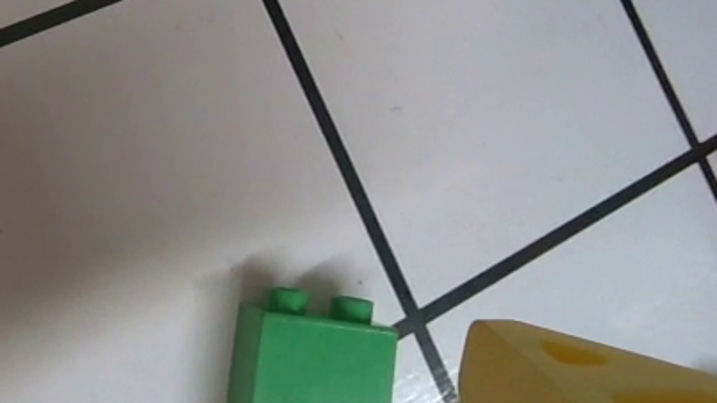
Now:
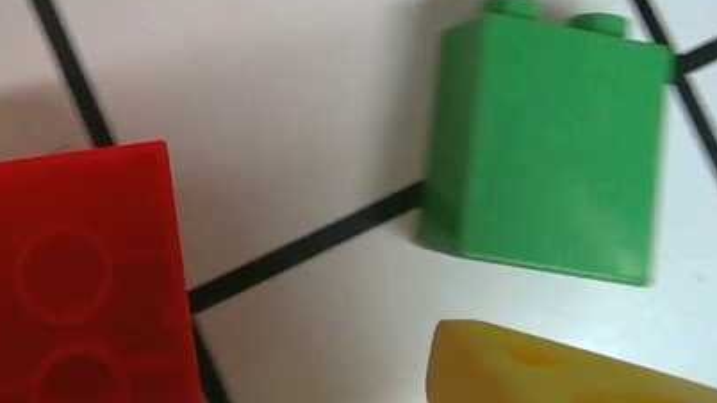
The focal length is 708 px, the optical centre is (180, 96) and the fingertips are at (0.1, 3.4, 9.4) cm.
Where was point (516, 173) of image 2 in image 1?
out of view
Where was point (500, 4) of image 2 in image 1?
[276, 299]
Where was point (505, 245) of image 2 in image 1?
out of view
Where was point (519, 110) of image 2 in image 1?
[286, 388]
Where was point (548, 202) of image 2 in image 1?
out of view
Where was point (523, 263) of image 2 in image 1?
out of view
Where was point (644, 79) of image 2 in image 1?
[381, 360]
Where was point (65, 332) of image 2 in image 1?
out of view
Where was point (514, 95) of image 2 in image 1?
[283, 376]
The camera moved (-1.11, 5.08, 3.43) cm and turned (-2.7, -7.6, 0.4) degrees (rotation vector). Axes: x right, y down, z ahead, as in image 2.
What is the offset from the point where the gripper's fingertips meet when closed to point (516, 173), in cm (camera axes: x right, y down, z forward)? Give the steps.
Match in image 1: out of view, so can't triangulate
Depth by eye ≈ 10.8 cm
Right of the camera = (x − centre x) × depth ÷ focal length = (516 − 180) × 10.8 ÷ 708 = 5.1 cm
Down from the camera = (y − centre y) × depth ÷ focal length = (173 − 96) × 10.8 ÷ 708 = 1.2 cm
From the fingertips = (right, down, depth) − fingertips = (5.1, 1.2, 10.8) − (0.1, 3.4, 9.4) = (5.0, -2.2, 1.4) cm
Would closing now pinch that exact spot? no
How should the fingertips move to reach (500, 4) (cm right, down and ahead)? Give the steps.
Match in image 1: (276, 299)
Lens distortion: small
With the camera's turn undone = (276, 299) rotated by (2.7, 7.6, -0.4) degrees = (373, 267)
Shift in y = 267 − 4 = 263 px
Pixels from centre = 267 − 96 = 171 px
Depth = (focal length × move down − pixels from centre × move ahead) ÷ shift = (708 × 5.08 − 171 × 3.43) ÷ 263 = (3596.64 − 586.53) ÷ 263 = 3010.11 ÷ 263 = 11.4 cm
Right of the camera = (x − centre x) × depth ÷ focal length = (500 − 180) × 11.4 ÷ 708 = 5.2 cm
Down from the camera = (y − centre y) × depth ÷ focal length = (4 − 96) × 11.4 ÷ 708 = -1.5 cm
From the fingertips = (right, down, depth) − fingertips = (5.2, -1.5, 11.4) − (0.1, 3.4, 9.4) = (5.1, -4.9, 2.0) cm
Would closing now pinch that exact spot? no
